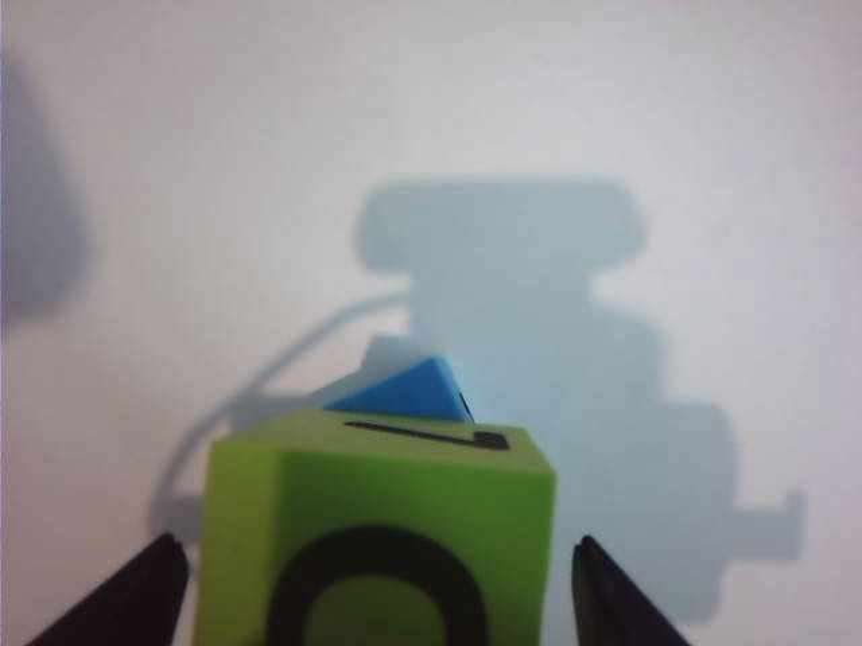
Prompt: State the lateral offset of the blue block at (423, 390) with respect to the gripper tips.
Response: 0.004 meters right

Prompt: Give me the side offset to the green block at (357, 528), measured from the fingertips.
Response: 0.002 meters left

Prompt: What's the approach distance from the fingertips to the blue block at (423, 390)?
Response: 0.060 meters

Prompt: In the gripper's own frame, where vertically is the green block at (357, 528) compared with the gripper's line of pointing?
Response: 0.014 meters up

